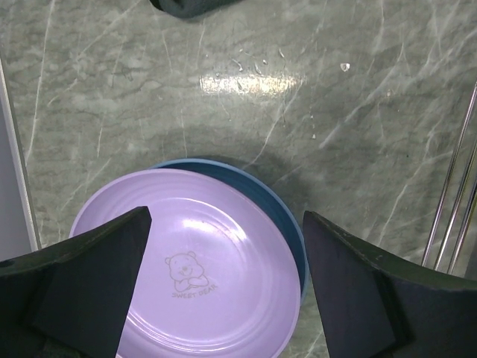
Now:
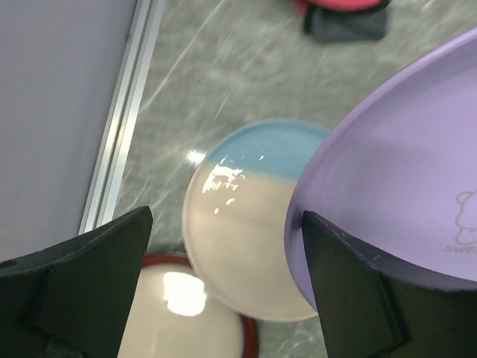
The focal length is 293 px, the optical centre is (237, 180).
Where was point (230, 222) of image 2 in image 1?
hidden
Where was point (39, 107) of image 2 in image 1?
out of view
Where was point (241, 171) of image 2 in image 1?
hidden
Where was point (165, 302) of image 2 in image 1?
hidden
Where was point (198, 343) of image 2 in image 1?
out of view
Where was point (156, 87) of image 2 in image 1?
[30, 130]
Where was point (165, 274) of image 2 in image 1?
hidden
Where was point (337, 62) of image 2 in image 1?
[222, 41]
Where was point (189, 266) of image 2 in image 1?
hidden
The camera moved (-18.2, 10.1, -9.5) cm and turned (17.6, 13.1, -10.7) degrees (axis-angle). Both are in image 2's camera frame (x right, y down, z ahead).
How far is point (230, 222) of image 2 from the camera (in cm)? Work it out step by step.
Match in image 1: hidden, so can't triangulate
Depth by eye ≈ 30.6 cm
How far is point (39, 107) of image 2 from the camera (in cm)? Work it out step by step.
Match in image 1: out of view, so can't triangulate
Depth by eye ≈ 25.9 cm
